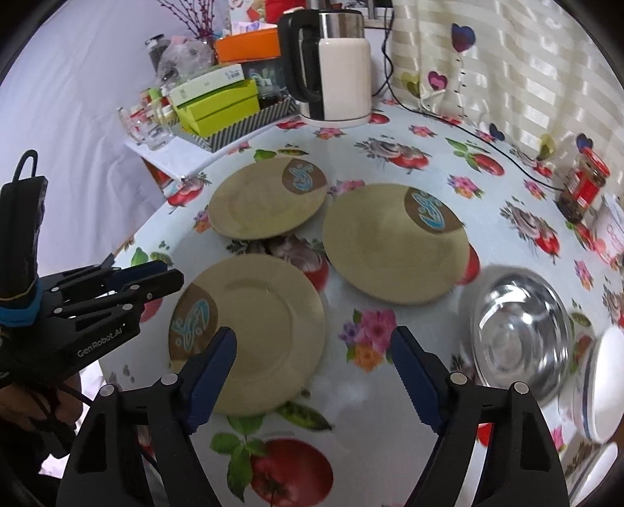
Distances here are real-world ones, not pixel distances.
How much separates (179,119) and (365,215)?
0.647m

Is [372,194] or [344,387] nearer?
[344,387]

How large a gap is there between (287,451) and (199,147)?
52.9 centimetres

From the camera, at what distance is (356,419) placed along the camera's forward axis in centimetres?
15.2

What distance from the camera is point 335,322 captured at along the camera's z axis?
0.198 metres

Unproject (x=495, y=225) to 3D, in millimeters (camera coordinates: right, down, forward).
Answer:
(231, -50, 233)

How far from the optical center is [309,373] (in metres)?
0.165

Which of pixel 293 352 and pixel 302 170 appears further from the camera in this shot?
pixel 302 170

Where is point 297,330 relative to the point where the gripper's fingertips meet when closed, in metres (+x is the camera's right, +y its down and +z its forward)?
(-0.012, 0.016, 0.060)

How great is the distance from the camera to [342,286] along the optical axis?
216mm

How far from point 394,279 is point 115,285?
0.778ft

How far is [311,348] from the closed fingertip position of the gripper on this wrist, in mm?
54

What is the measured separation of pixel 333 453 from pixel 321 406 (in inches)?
1.60

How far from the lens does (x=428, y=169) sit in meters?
0.299

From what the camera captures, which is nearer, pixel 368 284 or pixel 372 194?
pixel 368 284

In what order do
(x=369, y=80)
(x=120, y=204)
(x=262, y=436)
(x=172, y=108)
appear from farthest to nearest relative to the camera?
(x=120, y=204)
(x=172, y=108)
(x=369, y=80)
(x=262, y=436)

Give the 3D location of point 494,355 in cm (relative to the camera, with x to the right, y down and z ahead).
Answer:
(16.3, 8.0, 15.7)

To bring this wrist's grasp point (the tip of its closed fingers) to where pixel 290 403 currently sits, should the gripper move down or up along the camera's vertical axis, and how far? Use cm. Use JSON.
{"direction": "down", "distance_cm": 7.1}

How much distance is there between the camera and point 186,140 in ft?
1.536

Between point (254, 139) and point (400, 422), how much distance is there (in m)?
0.461

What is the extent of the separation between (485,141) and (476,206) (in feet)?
0.820

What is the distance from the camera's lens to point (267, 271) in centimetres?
22.1

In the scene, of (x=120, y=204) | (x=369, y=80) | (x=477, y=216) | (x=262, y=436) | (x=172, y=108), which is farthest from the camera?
(x=120, y=204)

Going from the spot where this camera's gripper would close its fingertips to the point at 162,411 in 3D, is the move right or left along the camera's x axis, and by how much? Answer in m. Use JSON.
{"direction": "left", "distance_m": 0.048}

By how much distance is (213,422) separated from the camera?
0.517 feet

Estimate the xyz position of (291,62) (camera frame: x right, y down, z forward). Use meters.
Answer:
(-0.029, -0.295, 0.256)

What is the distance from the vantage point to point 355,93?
1.105 ft
